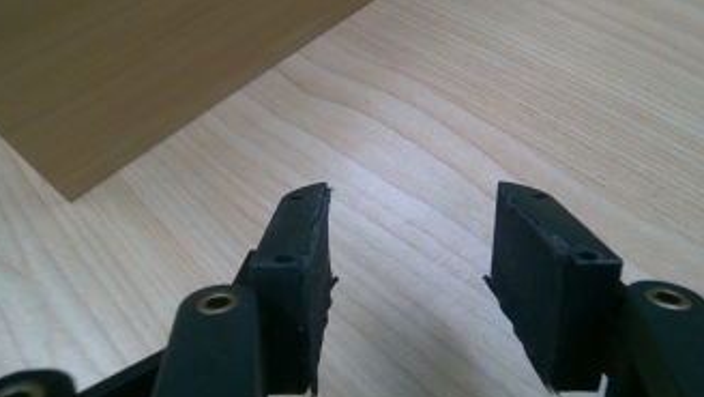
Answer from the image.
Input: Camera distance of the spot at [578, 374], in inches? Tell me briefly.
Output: Around 2.9 in.
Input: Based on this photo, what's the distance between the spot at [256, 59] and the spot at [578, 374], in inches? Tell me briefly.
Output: They're about 5.9 in apart.
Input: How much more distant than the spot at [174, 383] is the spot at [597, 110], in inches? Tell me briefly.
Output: 4.4 in behind.
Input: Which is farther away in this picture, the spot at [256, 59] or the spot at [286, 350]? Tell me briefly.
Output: The spot at [256, 59].
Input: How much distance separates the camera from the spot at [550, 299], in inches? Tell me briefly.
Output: Roughly 2.9 in from the viewpoint.
